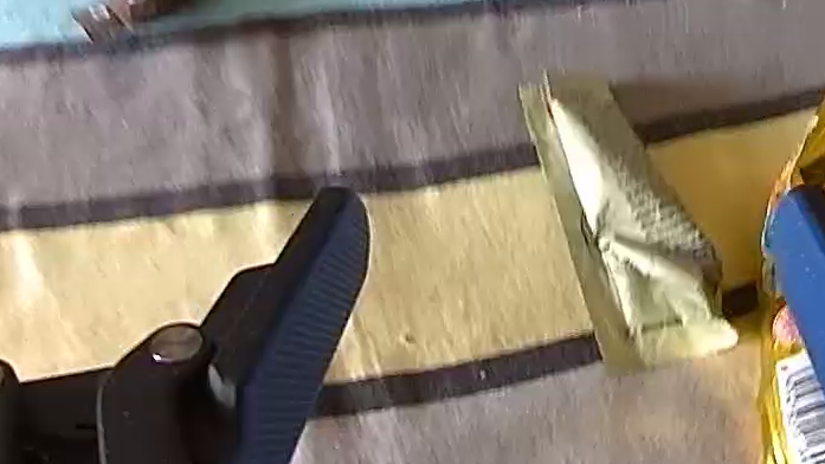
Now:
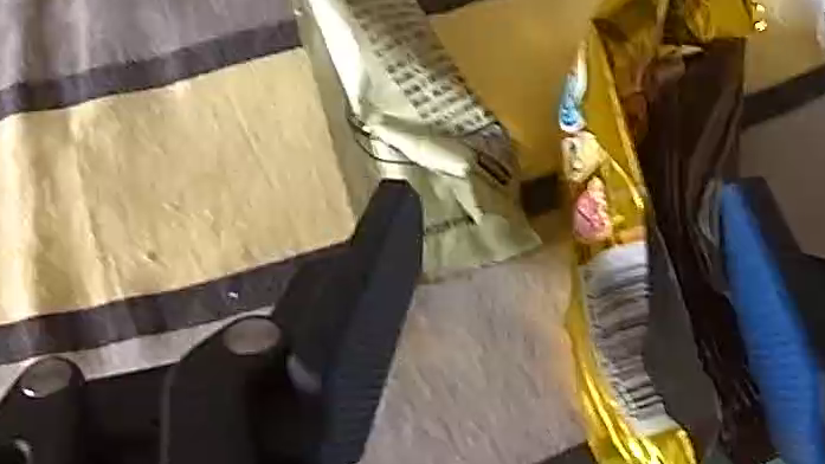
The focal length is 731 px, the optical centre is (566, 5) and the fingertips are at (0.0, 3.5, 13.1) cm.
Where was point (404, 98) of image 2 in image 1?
[635, 220]
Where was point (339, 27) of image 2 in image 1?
[585, 158]
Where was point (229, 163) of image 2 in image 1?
[477, 264]
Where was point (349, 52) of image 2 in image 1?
[592, 179]
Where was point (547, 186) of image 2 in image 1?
[744, 296]
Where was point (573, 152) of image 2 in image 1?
[772, 272]
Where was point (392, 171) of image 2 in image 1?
[619, 279]
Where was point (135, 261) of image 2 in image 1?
[393, 342]
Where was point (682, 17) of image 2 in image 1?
out of view
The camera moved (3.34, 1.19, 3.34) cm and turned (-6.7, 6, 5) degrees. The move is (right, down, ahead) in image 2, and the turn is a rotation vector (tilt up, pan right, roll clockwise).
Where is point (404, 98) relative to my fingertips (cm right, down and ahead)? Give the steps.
Same point in image 1: (635, 220)
Lens distortion: small
Corrected for the turn = (635, 220) rotated by (6.7, -6, -5) degrees = (572, 126)
Disparity in x = 572 − 404 = 168 px
Pixels from centre = 572 − 566 = 6 px
Depth = (focal length × move right − pixels from centre × move ahead) / disparity = (731 × 3.34 − 6 × 3.34) / 168 = (2441.54 − 20.04) / 168 = 2421.5 / 168 = 14.4 cm
Right of the camera = (x − centre x) × depth / focal length = (404 − 566) × 14.4 / 731 = -3.2 cm
Down from the camera = (y − centre y) × depth / focal length = (98 − 5) × 14.4 / 731 = 1.8 cm
From the fingertips = (right, down, depth) − fingertips = (-3.2, 1.8, 14.4) − (0.0, 3.5, 13.1) = (-3.2, -1.7, 1.3) cm
Between the fingers? no
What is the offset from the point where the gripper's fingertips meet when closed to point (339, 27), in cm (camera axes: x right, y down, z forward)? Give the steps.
Same point in image 1: (585, 158)
Lens distortion: small
Corrected for the turn = (585, 158) rotated by (6.7, -6, -5) degrees = (518, 72)
Disparity in x = 518 − 339 = 179 px
Pixels from centre = 518 − 566 = -48 px
Depth = (focal length × move right − pixels from centre × move ahead) / disparity = (731 × 3.34 − (-48) × 3.34) / 179 = (2441.54 − (-160.32)) / 179 = 2601.86 / 179 = 14.5 cm
Right of the camera ≈ -4.7 cm
Down from the camera ≈ 0.5 cm
From the fingertips = (right, down, depth) − fingertips = (-4.7, 0.5, 14.5) − (0.0, 3.5, 13.1) = (-4.7, -3.0, 1.4) cm
Between the fingers? no
